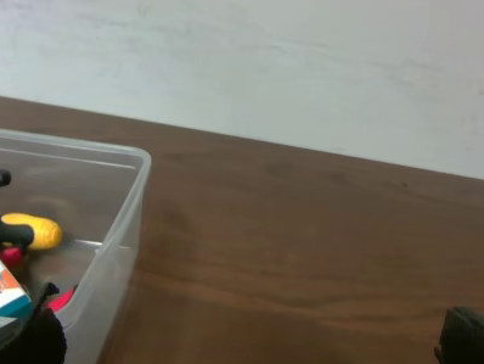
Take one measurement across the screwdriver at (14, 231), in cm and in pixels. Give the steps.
Physical size ~ 2.5 cm
Edge pixels: (14, 244), (16, 213)
Size in pixels = sqrt((16 - 14)**2 + (244 - 213)**2) = 31 px
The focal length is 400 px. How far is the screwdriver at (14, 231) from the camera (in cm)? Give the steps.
Distance from the camera = focal length * physical size / size in pixels = 400 * 2.5 / 31 = 32.3 cm
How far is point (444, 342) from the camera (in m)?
0.095
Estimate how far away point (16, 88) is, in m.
0.627
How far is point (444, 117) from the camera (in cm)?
57.0
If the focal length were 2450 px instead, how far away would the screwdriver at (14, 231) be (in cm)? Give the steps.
Distance from the camera = focal length * physical size / size in pixels = 2450 * 2.5 / 31 = 197.6 cm
